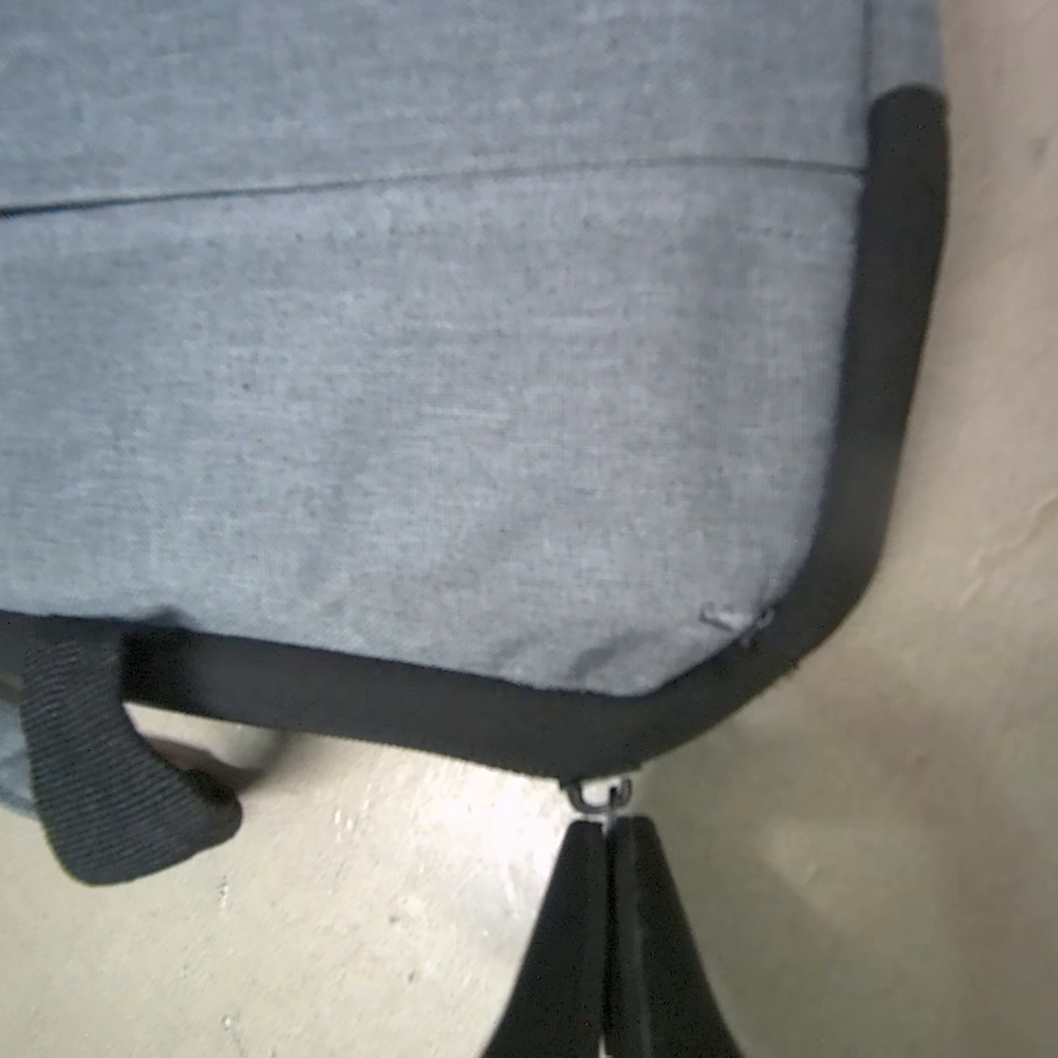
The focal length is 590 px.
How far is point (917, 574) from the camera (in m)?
0.09
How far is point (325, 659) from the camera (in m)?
0.11
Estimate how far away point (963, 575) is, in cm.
9.2
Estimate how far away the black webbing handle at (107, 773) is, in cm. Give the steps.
Physical size ≈ 4.8 cm
Edge pixels: (24, 658), (173, 864)
Apparent size = √((173 - 24)² + (864 - 658)²) = 254 px
Depth = focal length · physical size / apparent size = 590 · 4.8 / 254 = 11.1 cm
